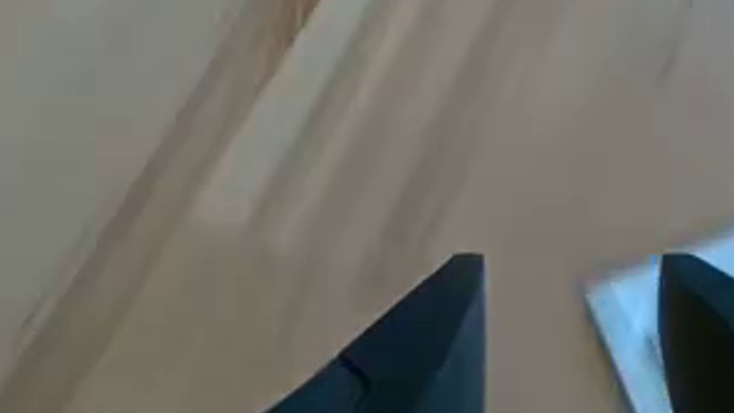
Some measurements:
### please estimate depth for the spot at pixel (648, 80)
around 14.2 centimeters

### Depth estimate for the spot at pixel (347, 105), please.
around 14.4 centimeters

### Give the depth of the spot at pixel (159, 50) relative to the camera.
around 14.9 centimeters

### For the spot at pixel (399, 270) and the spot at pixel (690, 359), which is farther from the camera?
the spot at pixel (399, 270)

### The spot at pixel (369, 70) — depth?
around 14.6 centimeters

